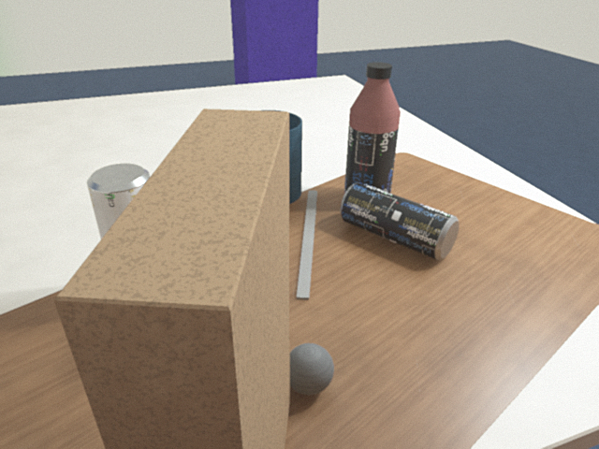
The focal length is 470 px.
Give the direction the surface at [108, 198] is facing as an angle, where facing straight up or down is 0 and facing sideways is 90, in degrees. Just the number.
90

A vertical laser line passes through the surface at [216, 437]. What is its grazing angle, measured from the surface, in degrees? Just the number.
0

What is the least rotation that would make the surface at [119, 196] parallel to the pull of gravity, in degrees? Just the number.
0

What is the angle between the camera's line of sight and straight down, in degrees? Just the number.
58

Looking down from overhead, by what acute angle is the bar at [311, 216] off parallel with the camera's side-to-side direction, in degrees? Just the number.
86

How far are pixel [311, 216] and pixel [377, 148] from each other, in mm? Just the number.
120

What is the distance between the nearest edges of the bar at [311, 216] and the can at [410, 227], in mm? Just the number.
35

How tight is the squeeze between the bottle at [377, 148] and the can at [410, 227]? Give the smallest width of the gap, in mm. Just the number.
6

